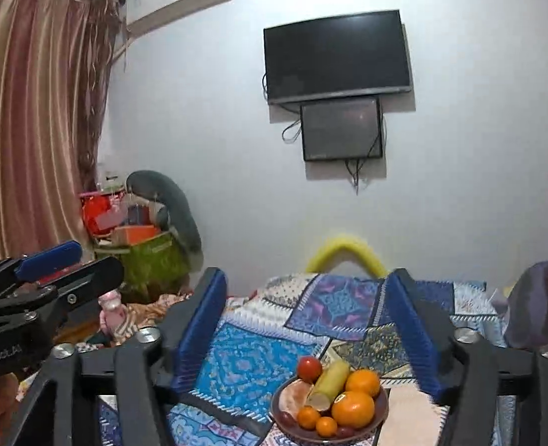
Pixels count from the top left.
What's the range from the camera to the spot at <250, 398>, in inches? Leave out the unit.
19.8

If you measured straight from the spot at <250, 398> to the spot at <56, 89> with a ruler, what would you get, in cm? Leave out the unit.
204.7

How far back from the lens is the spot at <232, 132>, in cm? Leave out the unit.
169.4

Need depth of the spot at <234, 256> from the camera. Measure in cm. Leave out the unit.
186.2

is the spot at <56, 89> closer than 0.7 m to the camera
no

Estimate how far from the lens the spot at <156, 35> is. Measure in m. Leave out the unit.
1.762

